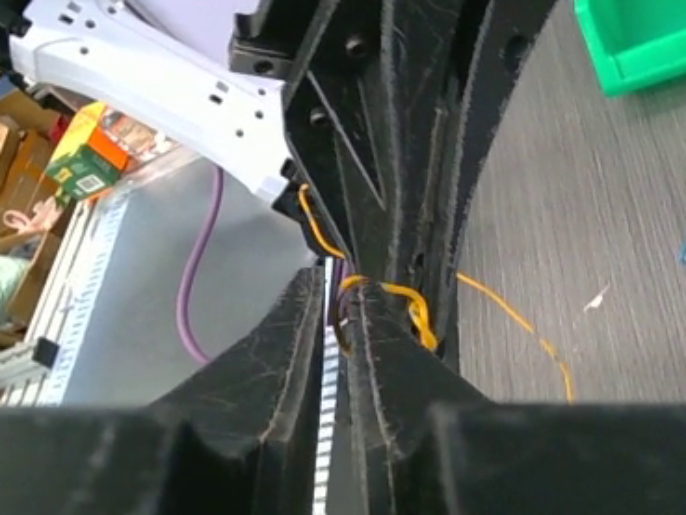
Operator: In terms of depth, which comes first from the camera: pixel (108, 326) or pixel (556, 201)?
Robot: pixel (556, 201)
Operator: In this picture, how far from the camera is pixel (290, 328) in cm? Round it.
Robot: 11
Operator: At what distance from the camera does pixel (101, 118) appear in cm? Round it.
Robot: 96
Operator: From the camera's point of view, which is nearer: pixel (211, 242) or pixel (428, 166)?
Robot: pixel (428, 166)
Operator: What's the camera depth reading for pixel (114, 71) in cm? Round it.
Robot: 45
Operator: How far from pixel (108, 326) is pixel (211, 242) in cm? Round it.
Robot: 15
Operator: how far apart pixel (556, 201) and pixel (101, 118)
I need it in cm. Round it.
Robot: 66
